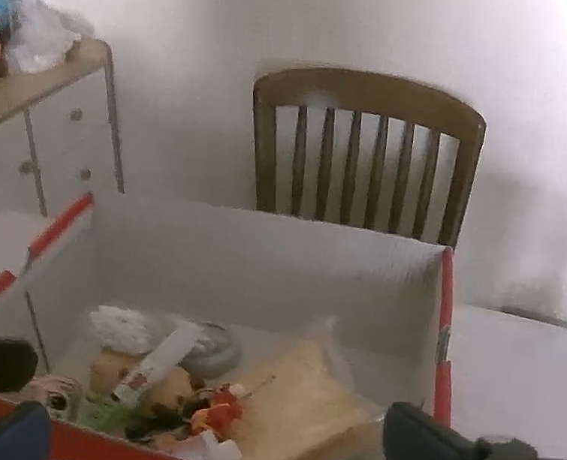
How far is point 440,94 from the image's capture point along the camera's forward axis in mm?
994

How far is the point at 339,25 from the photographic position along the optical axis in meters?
1.029

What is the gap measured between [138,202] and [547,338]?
14.60 inches

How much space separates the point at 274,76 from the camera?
3.477 ft

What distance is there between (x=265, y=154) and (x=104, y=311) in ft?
2.697

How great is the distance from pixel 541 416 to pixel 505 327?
104mm

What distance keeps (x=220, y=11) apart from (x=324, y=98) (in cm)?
27.5

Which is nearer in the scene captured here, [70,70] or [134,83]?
[70,70]

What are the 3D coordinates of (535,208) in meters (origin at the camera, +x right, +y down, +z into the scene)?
(0.537, -0.053, 1.104)

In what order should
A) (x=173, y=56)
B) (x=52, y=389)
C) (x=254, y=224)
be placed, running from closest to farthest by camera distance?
(x=52, y=389), (x=254, y=224), (x=173, y=56)

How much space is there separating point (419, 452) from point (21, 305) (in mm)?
316

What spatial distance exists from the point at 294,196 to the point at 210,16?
41.7 cm

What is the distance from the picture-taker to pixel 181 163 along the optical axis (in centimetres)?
126.2

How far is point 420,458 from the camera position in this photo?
103mm

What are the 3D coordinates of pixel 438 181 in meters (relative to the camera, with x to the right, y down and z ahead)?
(0.306, -0.097, 1.068)

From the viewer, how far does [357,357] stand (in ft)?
1.402

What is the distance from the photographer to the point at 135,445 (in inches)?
8.73

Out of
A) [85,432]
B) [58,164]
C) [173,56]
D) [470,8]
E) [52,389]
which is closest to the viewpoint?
[85,432]

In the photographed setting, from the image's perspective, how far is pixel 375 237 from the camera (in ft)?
1.259

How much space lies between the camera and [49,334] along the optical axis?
387mm

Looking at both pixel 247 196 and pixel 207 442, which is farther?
pixel 247 196

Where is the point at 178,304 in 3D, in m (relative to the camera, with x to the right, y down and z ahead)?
(-0.087, 0.061, 0.455)

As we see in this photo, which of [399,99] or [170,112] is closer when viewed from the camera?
[399,99]
